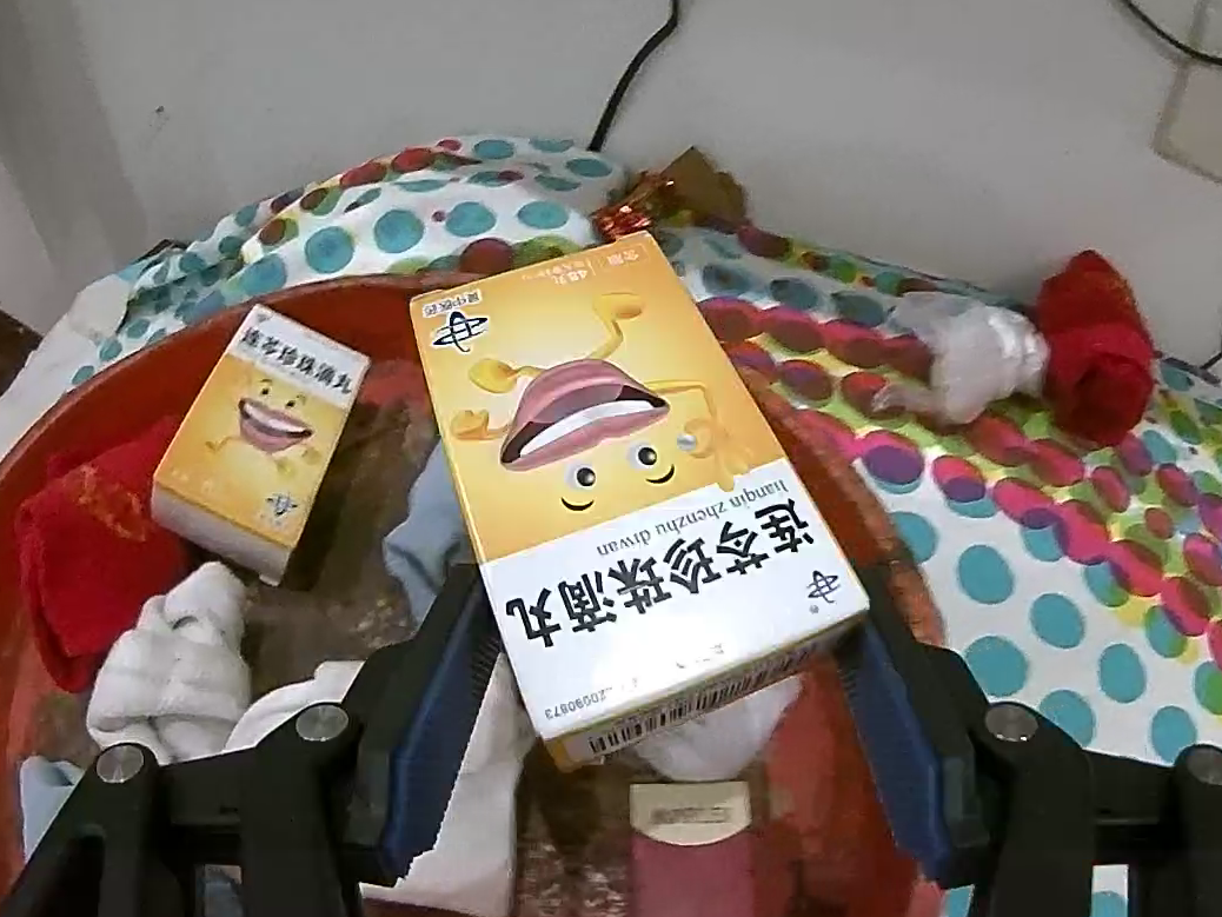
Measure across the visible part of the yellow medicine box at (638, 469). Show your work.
True size ≈ 4.9 cm
Edge pixels: (472, 542), (762, 416)
Size in pixels = √((762 − 472)² + (542 − 416)²) = 316 px
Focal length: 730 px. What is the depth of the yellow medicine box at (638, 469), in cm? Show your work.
Distance from the camera = focal length × true size ÷ size in pixels = 730 × 4.9 ÷ 316 = 11.3 cm
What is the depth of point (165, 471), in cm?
18.3
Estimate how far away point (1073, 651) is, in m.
0.222
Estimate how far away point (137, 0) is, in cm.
43.5
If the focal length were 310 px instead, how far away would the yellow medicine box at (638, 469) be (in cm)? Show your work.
Distance from the camera = focal length × true size ÷ size in pixels = 310 × 4.9 ÷ 316 = 4.8 cm
